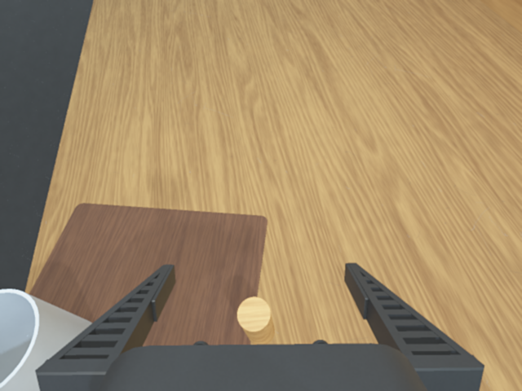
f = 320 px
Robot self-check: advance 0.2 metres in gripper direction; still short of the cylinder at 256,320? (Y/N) N
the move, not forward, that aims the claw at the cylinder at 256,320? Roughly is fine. Approximately 0.00 metres to the left and 0.10 metres down.
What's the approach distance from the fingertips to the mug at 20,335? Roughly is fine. About 0.15 metres, forward only.
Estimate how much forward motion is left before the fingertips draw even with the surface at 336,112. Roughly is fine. 0.42 metres.
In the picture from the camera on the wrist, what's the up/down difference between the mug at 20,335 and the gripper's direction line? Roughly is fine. Just 0.16 metres down.
